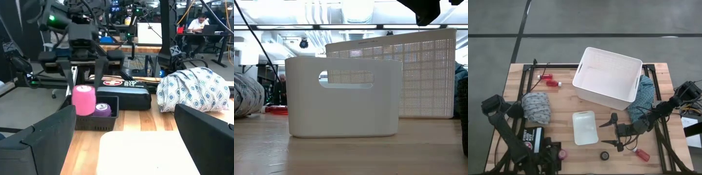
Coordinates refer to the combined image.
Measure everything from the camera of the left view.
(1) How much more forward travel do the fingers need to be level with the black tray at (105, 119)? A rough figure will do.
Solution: Roughly 23 centimeters.
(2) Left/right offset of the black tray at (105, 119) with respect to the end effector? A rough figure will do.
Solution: Left: 3 centimeters.
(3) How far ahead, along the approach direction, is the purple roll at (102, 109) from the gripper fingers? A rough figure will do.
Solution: Roughly 26 centimeters.
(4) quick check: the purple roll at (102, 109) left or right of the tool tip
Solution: Left.
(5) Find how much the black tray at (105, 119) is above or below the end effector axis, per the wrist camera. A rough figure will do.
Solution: Down: 15 centimeters.
